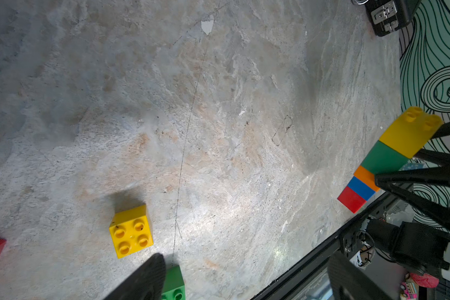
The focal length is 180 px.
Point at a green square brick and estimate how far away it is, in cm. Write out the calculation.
Location: (384, 160)
Edge pixels: (377, 173), (392, 149)
Apparent span = √((392 − 377)² + (173 − 149)²) = 28 px
True span ≈ 3.3 cm
Distance = focal length × true span ÷ apparent span = 180 × 3.3 ÷ 28 = 21.2 cm
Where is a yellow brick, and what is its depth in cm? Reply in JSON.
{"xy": [129, 227], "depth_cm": 17.2}
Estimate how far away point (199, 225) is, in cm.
24.7
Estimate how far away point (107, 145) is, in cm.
19.0
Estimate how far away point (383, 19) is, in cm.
39.1
